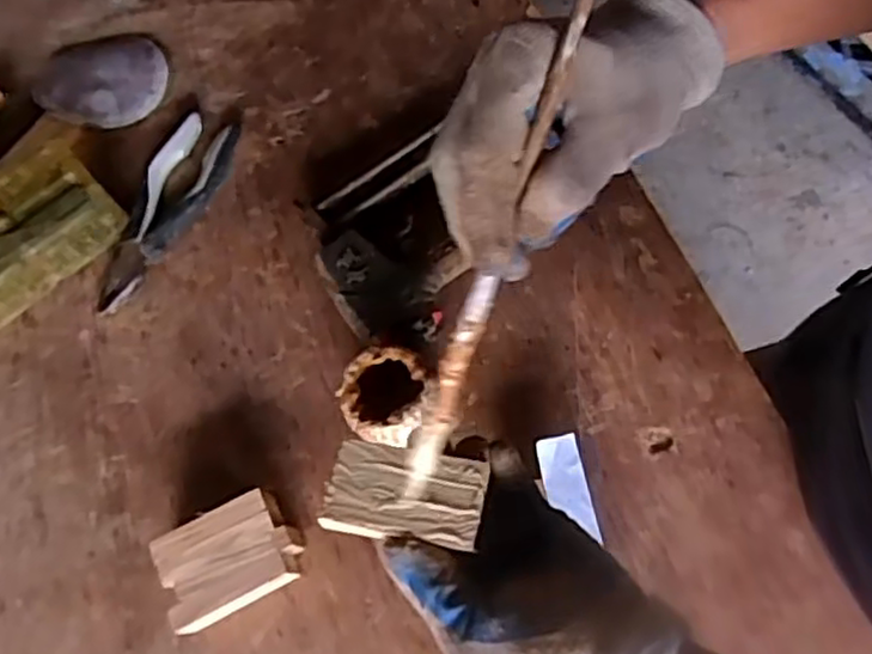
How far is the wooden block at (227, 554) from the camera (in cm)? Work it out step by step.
Edges: (167, 611), (301, 540)
Actual span parallel to the image plane ≈ 10.9 cm
Span in pixels = √((301 - 167)² + (611 - 540)²) = 152 px
Focal length ≈ 790 px
Distance from the camera = focal length · actual span / span in pixels = 790 · 10.9 / 152 = 56.7 cm
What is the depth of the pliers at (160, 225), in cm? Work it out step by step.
Edges: (234, 117), (101, 315)
Actual span parallel to the image plane ≈ 21.2 cm
Span in pixels = √((234 - 101)² + (315 - 117)²) = 239 px
Distance from the camera = focal length · actual span / span in pixels = 790 · 21.2 / 239 = 70.1 cm
